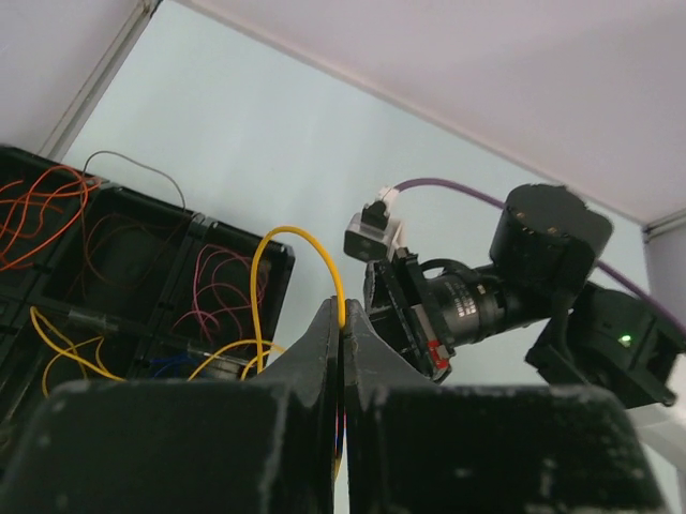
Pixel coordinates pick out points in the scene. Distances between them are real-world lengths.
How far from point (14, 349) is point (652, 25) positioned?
0.912 m

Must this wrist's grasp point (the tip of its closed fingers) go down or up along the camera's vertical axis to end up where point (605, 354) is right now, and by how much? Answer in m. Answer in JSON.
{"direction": "down", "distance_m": 0.046}

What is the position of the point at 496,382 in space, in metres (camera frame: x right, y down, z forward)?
(0.240, 0.196, 0.666)

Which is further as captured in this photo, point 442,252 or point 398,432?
point 442,252

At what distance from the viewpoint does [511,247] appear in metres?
0.285

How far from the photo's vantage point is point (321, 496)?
0.072m

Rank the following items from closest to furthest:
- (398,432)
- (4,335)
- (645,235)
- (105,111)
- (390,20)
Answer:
(398,432) → (4,335) → (105,111) → (390,20) → (645,235)

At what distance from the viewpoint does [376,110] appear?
30.61 inches

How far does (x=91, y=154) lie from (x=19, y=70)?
0.113 m

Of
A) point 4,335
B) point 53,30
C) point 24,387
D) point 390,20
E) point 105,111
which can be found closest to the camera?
point 4,335

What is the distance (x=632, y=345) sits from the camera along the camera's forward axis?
11.26 inches

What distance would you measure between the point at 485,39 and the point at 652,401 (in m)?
0.616

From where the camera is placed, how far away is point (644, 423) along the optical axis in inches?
11.06

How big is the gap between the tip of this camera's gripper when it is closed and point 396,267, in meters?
0.177

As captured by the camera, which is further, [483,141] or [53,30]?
[483,141]

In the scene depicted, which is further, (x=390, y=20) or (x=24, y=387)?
(x=390, y=20)

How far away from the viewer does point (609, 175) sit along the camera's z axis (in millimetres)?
895

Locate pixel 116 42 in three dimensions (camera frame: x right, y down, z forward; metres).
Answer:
(-0.362, -0.343, 0.652)

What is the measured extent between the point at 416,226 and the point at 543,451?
2.286ft

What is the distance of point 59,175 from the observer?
48.4cm

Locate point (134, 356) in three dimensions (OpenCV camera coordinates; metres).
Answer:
(-0.231, 0.104, 0.452)

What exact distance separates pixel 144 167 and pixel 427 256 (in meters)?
0.449

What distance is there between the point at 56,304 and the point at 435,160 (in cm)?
63.8

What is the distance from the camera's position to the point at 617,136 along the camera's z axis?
31.59 inches

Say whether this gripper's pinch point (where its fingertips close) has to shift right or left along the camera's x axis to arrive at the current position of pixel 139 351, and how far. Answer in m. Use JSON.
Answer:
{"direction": "left", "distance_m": 0.206}

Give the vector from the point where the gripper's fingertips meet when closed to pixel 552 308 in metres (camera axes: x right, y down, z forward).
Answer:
(0.149, 0.017, 0.149)

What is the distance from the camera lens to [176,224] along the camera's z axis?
532 mm
